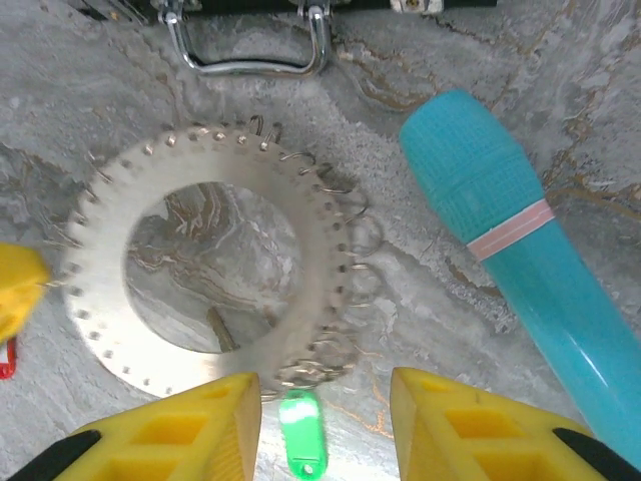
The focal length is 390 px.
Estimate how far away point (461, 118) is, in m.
0.161
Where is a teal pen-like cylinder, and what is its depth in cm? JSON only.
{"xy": [475, 174], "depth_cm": 15.6}
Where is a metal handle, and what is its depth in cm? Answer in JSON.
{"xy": [316, 14], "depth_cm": 20.4}
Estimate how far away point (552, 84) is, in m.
0.190
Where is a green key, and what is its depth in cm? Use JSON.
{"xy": [301, 415], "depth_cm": 21.3}
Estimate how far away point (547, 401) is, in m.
0.177
